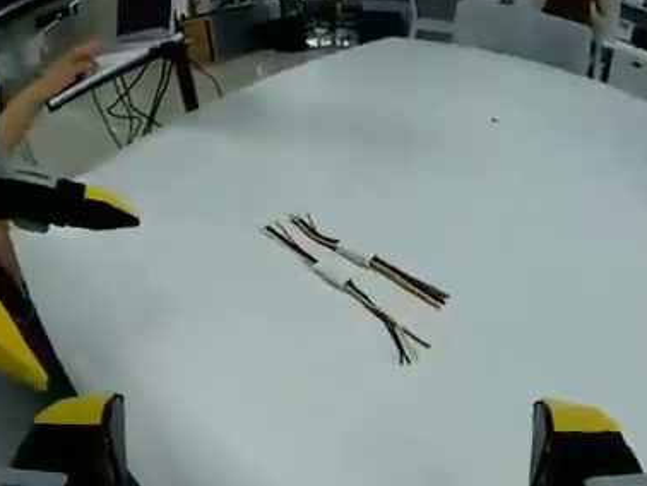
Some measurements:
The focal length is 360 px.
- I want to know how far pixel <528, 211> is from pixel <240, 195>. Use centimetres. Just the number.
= 30.0
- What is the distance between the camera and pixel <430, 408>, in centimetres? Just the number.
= 19.2
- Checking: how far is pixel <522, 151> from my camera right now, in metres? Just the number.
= 0.410
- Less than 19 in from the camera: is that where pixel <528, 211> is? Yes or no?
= Yes
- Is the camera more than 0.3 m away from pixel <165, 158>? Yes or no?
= Yes
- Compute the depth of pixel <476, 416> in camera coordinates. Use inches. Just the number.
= 7.2
